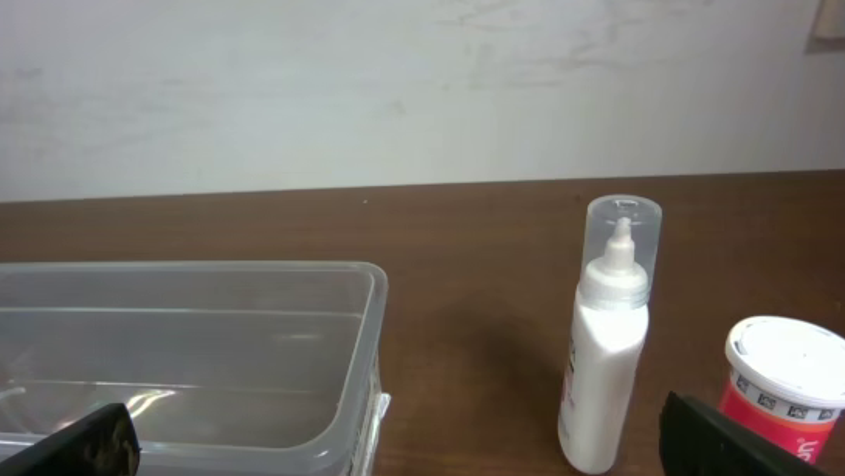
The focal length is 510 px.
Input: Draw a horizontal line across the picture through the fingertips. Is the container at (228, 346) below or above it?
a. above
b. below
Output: a. above
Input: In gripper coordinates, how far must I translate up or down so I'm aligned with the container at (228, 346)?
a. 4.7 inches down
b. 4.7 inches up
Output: a. 4.7 inches down
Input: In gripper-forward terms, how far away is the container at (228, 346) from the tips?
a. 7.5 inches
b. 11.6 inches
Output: a. 7.5 inches
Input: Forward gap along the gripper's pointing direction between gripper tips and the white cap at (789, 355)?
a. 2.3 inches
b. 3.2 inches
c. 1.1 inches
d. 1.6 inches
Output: b. 3.2 inches
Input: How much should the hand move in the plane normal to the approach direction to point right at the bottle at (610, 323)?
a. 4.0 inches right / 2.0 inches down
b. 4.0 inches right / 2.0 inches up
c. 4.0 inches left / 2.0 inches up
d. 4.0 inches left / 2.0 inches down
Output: a. 4.0 inches right / 2.0 inches down
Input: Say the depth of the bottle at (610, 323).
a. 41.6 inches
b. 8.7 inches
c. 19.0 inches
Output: b. 8.7 inches
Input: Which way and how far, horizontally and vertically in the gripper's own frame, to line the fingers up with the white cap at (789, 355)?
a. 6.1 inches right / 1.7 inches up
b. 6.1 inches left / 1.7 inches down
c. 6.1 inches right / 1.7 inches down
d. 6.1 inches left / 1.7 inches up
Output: c. 6.1 inches right / 1.7 inches down
